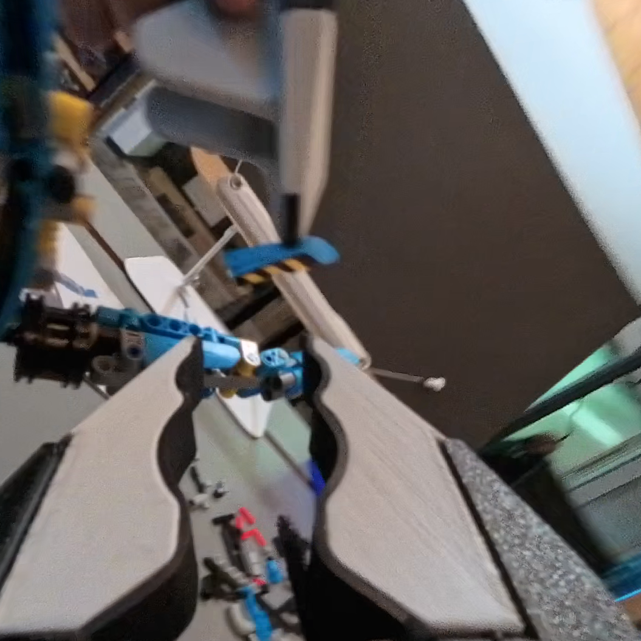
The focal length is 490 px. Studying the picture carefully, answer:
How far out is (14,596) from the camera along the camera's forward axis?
5.7cm

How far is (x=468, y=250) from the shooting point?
51.2 centimetres

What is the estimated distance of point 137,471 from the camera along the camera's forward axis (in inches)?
3.16

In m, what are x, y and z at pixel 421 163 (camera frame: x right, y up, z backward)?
(0.090, 0.142, -0.503)

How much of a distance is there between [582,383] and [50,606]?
0.800 metres

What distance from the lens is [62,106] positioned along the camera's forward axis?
11.2 cm

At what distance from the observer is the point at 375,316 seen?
1.552 feet

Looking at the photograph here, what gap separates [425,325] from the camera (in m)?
0.489

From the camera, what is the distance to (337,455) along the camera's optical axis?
0.304 feet

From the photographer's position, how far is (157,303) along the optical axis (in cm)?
47.7

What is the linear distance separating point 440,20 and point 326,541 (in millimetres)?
556

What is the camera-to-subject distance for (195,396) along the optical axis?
12.0 centimetres

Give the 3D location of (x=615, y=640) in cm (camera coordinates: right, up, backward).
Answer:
(3.6, -4.0, -6.1)

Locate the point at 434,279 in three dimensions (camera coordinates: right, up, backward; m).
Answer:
(0.104, 0.033, -0.496)
